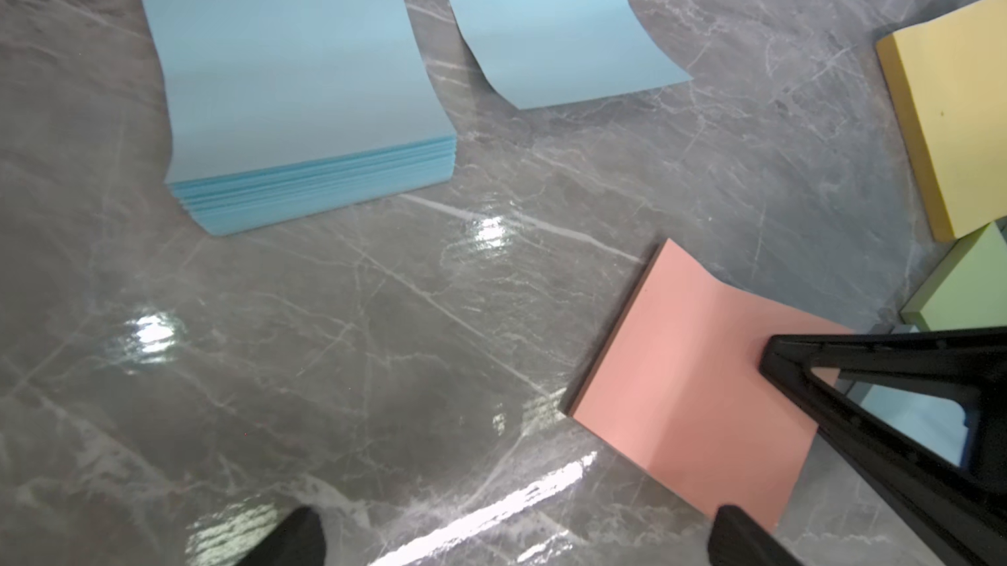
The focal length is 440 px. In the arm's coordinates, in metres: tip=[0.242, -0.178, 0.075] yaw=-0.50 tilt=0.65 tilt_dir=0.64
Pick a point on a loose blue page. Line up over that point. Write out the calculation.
Loose blue page: pixel (552, 28)
Where the gripper would land: (466, 454)
Offset right in the picture: about 0.032 m
Offset up in the picture: about 0.151 m
Picture right, in the arm's axes = (cos(yaw), sin(yaw)) = (cos(-0.50), sin(-0.50)) = (0.878, -0.479)
Picture up, in the arm's axes = (-sin(yaw), cos(yaw)) = (0.479, 0.878)
Move = offset right * picture right + offset up * picture up = 0.032 * (0.878, -0.479) + 0.151 * (0.479, 0.878) = (0.100, 0.117) m
Target = tip + move = (0.242, -0.178) + (0.100, 0.117) = (0.342, -0.061) m
Length of the move = sqrt(0.100^2 + 0.117^2) = 0.154 m
Lined up before moving (within 0.02 m)? 0.154 >= 0.02, so no
